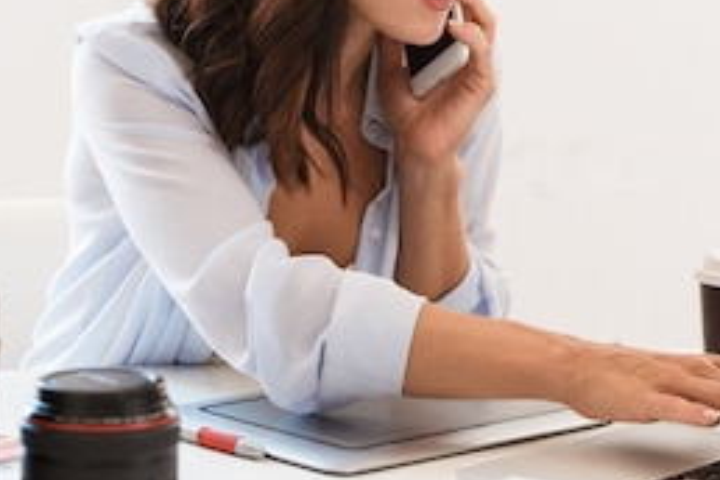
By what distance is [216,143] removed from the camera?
1.84 metres

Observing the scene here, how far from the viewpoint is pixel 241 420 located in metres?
1.65

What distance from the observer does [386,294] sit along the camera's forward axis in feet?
5.46

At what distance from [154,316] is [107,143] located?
0.16m

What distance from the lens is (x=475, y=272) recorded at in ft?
6.72

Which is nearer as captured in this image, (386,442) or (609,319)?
(386,442)

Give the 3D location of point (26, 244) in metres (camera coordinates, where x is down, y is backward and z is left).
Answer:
(0.00, -2.14, 0.33)

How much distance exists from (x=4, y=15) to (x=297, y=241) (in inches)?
35.3

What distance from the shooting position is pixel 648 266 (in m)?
3.09

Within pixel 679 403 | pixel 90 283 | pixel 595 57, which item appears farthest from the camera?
pixel 595 57

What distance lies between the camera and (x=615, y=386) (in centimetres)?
156

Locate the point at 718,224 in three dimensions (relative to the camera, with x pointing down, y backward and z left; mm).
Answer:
(-23, -3103, -516)

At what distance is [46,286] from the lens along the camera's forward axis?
2.16m

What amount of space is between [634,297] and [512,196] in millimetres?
242

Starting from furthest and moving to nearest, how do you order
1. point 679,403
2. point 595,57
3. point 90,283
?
point 595,57 > point 90,283 > point 679,403

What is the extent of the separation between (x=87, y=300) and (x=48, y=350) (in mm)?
72

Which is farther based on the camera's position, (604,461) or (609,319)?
(609,319)

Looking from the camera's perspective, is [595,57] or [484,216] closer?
[484,216]

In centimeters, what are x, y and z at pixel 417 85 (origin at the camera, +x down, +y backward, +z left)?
(-15, -202, -5)

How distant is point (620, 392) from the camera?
155 centimetres

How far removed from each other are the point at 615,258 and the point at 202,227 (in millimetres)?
1398

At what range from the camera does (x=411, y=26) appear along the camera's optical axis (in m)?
1.92

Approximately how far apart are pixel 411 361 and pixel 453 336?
0.04 meters
